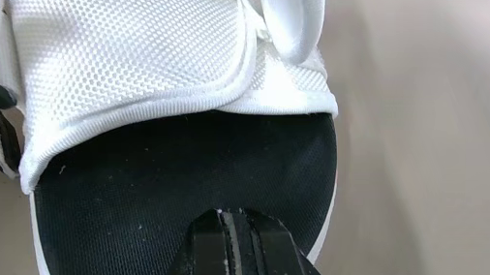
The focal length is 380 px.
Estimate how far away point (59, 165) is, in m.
0.105
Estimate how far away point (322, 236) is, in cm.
11.6
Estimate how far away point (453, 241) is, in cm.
12.0
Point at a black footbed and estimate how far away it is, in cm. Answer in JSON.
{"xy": [117, 198], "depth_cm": 10.2}
